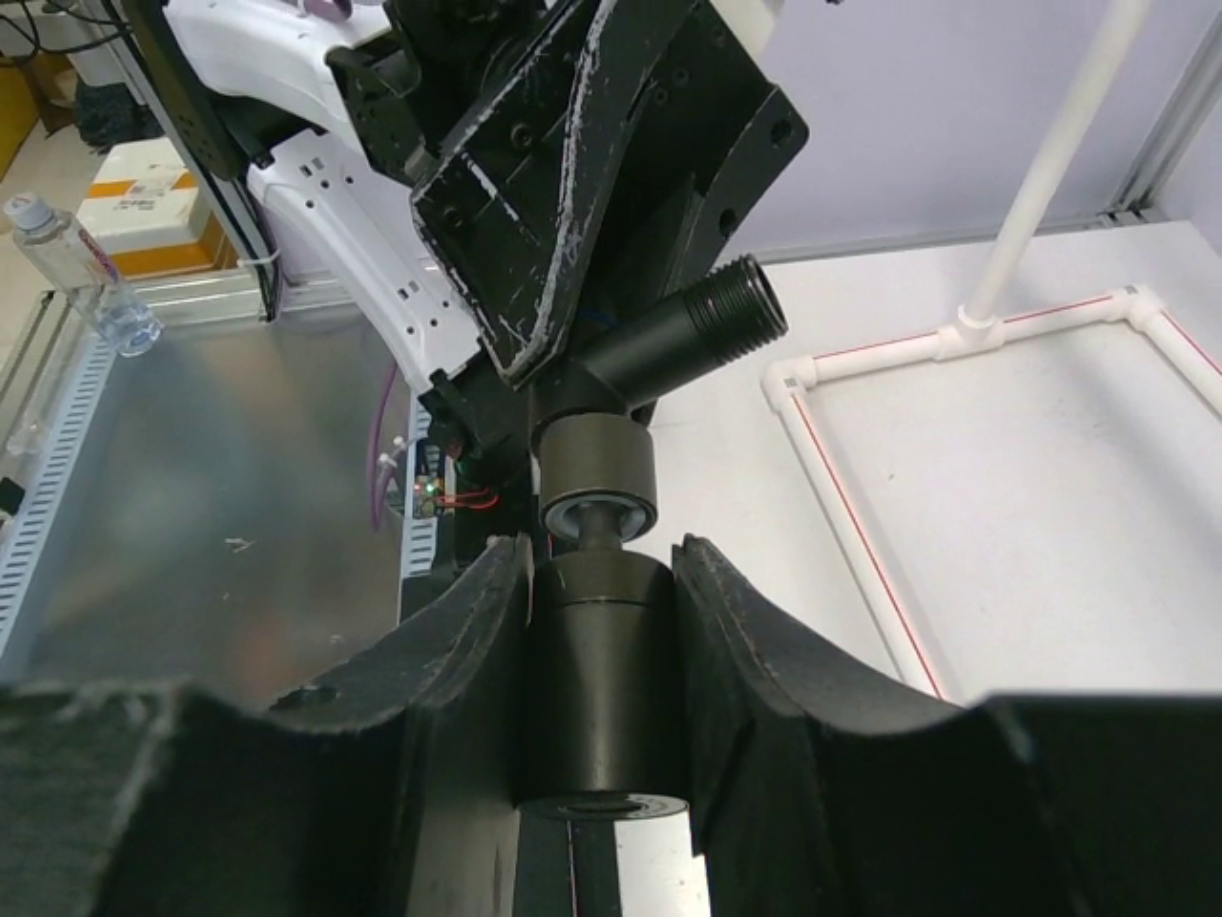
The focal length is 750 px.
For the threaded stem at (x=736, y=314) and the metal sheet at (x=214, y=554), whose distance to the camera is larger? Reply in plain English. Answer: Ranking the threaded stem at (x=736, y=314) and the metal sheet at (x=214, y=554) by depth, the farther comes out as the metal sheet.
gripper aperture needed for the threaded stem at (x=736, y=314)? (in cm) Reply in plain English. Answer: The threaded stem at (x=736, y=314) measures 1.7 centimetres across.
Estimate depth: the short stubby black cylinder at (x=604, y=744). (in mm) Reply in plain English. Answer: Along the camera's viewing axis, the short stubby black cylinder at (x=604, y=744) is 110 millimetres out.
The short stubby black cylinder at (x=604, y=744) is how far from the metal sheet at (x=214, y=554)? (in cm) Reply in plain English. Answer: The metal sheet at (x=214, y=554) and the short stubby black cylinder at (x=604, y=744) sit about 64.8 centimetres from each other.
